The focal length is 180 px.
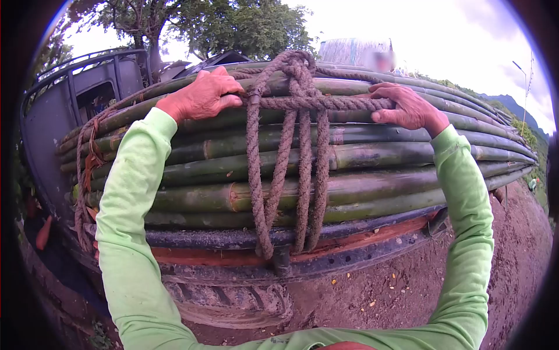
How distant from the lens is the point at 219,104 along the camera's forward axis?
10.24 inches

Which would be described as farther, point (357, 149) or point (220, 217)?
point (220, 217)

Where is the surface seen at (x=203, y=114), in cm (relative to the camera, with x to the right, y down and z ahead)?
(-12.8, -9.7, 25.1)

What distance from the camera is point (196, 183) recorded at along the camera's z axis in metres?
0.320

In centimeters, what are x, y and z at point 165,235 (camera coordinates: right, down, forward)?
(-29.1, 14.6, 34.7)

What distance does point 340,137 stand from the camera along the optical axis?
327 millimetres

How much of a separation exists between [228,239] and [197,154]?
191 millimetres

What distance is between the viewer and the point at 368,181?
12.00 inches

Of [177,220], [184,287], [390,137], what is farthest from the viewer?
[184,287]

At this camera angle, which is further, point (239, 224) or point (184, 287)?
point (184, 287)

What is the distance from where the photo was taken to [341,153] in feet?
0.968

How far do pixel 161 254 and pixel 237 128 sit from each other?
522mm

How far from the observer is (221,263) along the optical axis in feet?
1.671

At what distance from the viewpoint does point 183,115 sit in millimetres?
227

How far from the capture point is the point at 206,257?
0.500 meters

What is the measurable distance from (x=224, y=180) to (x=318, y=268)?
424 mm

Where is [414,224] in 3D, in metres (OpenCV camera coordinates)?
(0.508, 0.189, 0.547)

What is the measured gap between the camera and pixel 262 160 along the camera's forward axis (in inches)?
11.92

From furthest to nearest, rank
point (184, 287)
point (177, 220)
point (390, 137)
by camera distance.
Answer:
point (184, 287), point (177, 220), point (390, 137)

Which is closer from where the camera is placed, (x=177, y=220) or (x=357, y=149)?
(x=357, y=149)

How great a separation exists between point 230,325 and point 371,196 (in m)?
1.370

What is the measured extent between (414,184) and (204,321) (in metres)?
1.419

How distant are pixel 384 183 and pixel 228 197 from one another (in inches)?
11.48
